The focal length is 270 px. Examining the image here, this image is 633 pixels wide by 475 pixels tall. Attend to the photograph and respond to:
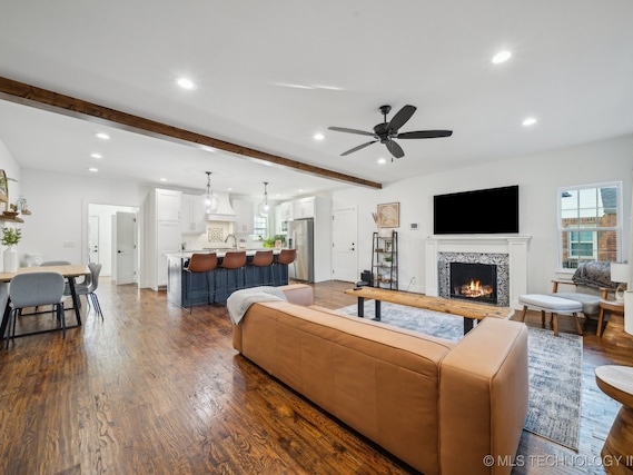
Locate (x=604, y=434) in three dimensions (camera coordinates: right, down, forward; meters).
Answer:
(1.79, 1.22, 1.60)

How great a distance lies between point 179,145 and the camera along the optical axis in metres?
4.11

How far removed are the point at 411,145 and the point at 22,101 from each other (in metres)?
4.34

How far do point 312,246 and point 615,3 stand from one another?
6628 mm

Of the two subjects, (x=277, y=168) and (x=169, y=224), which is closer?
(x=277, y=168)

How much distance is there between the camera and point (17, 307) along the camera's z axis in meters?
3.20

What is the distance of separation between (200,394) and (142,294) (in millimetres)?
4928

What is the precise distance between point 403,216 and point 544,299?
131 inches

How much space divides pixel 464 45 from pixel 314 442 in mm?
2834

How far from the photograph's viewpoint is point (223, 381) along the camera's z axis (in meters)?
2.36

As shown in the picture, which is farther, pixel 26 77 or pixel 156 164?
pixel 156 164

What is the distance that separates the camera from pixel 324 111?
299cm

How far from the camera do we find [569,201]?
162 inches

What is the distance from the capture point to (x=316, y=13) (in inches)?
68.0

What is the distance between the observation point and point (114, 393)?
2.22 meters

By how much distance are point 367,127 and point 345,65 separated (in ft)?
4.01

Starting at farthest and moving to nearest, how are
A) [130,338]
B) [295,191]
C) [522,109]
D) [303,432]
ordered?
[295,191] > [130,338] > [522,109] > [303,432]

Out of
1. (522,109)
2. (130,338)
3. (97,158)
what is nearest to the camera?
(522,109)

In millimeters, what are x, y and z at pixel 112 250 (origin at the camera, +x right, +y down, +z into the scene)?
(-5680, 371, 7981)

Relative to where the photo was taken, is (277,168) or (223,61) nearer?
(223,61)

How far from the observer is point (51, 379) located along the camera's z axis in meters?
2.44

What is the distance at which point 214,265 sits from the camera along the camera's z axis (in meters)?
4.83

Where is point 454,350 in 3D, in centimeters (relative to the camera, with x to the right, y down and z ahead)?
(67, 55, 129)
